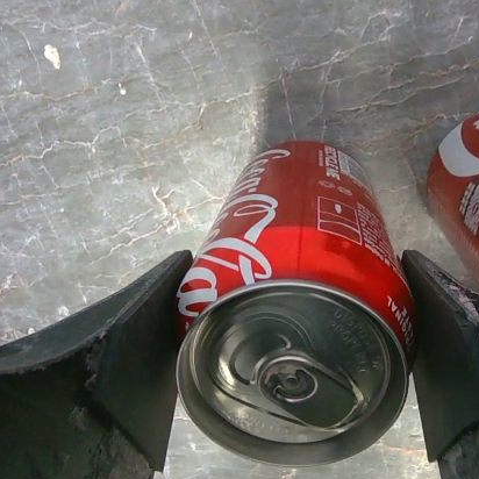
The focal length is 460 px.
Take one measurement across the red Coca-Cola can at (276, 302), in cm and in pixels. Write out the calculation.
Real span ≈ 5.8 cm
Edge pixels: (179, 302), (412, 302)
Apparent span = 412 − 179 = 233 px
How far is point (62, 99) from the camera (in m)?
0.208
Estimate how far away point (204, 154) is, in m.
0.210
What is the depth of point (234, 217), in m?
0.130
